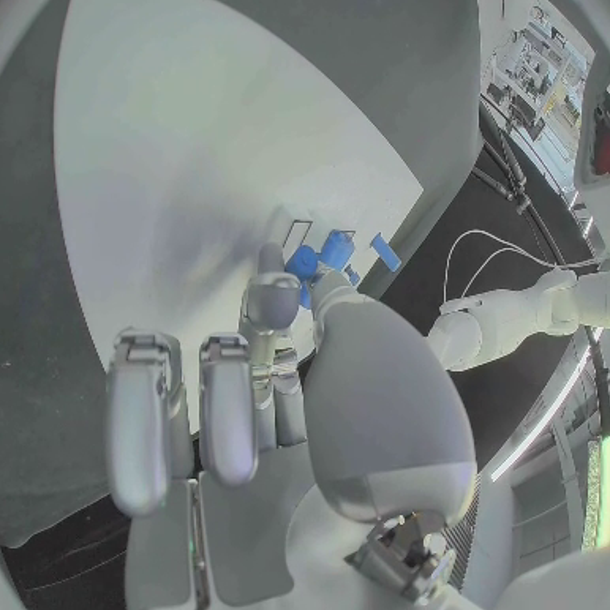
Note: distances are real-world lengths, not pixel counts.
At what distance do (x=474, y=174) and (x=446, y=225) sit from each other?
176mm

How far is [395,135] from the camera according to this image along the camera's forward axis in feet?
0.517

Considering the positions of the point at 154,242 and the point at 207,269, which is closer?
the point at 154,242

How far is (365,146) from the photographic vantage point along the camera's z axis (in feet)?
0.471

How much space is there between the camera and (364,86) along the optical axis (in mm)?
104

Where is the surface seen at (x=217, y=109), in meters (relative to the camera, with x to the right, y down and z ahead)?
(-0.035, -0.063, 0.068)

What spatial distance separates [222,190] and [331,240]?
0.089 metres

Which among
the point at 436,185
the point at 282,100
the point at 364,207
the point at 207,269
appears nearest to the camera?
the point at 282,100

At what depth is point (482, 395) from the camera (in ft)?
2.350

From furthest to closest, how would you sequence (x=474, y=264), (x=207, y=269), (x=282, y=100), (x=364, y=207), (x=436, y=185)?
(x=474, y=264) → (x=436, y=185) → (x=364, y=207) → (x=207, y=269) → (x=282, y=100)

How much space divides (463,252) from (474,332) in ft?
1.292

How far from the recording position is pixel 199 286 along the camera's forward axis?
0.123 metres

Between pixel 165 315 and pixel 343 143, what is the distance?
0.477 ft

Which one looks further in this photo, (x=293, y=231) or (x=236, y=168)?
(x=293, y=231)

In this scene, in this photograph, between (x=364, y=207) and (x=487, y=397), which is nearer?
(x=364, y=207)

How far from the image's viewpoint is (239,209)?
0.109m

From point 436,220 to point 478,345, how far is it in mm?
411

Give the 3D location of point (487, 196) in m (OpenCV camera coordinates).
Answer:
(0.592, -0.292, 0.510)

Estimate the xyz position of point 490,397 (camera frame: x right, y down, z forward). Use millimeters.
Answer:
(835, 323, 699)

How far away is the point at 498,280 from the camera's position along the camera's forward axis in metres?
0.532

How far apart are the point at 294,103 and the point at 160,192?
7.0cm

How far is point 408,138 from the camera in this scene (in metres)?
0.173

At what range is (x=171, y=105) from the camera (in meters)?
0.055
